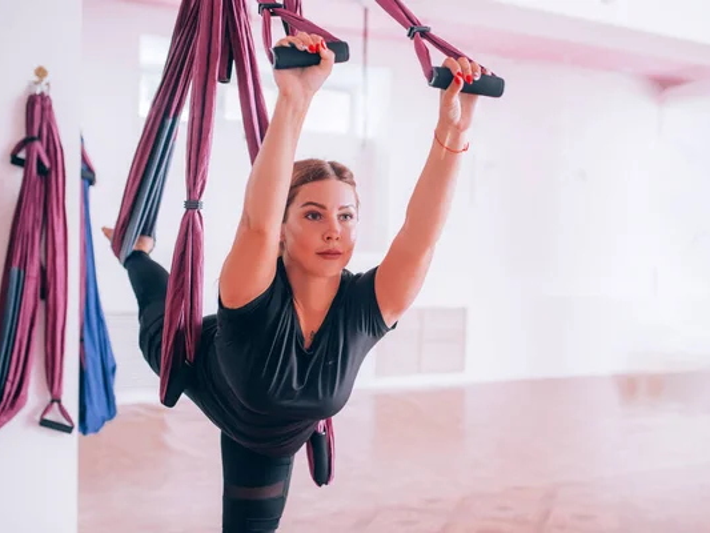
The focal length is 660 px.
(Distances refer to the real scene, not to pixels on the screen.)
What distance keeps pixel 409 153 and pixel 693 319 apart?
3093 mm

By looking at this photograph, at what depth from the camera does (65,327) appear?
6.01ft

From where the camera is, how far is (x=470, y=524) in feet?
8.62

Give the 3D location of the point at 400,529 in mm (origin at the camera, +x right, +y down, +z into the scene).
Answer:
(174, 1012, 2533)

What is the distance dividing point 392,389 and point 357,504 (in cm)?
204

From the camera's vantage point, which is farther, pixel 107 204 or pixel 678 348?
pixel 678 348

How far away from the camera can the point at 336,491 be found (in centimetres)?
292

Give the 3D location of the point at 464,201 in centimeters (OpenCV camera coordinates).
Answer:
(82, -49, 495)

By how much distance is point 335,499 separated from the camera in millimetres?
2818

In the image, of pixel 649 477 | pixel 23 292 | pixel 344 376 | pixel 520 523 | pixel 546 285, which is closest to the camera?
pixel 344 376

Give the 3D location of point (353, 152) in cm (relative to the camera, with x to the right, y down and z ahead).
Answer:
(-1, -79, 459)

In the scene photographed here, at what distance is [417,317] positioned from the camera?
4.93 meters

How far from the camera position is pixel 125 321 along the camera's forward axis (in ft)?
13.2

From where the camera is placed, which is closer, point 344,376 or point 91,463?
point 344,376

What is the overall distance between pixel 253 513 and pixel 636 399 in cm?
453

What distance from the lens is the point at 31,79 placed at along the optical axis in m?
1.73

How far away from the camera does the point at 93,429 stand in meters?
2.18

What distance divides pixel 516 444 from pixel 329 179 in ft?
10.1

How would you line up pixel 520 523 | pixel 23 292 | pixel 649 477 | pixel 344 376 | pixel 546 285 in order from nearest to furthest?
pixel 344 376, pixel 23 292, pixel 520 523, pixel 649 477, pixel 546 285

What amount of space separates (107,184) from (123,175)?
108mm

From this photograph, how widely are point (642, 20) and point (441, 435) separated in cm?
246

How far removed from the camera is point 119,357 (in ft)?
13.2

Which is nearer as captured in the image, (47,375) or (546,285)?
(47,375)
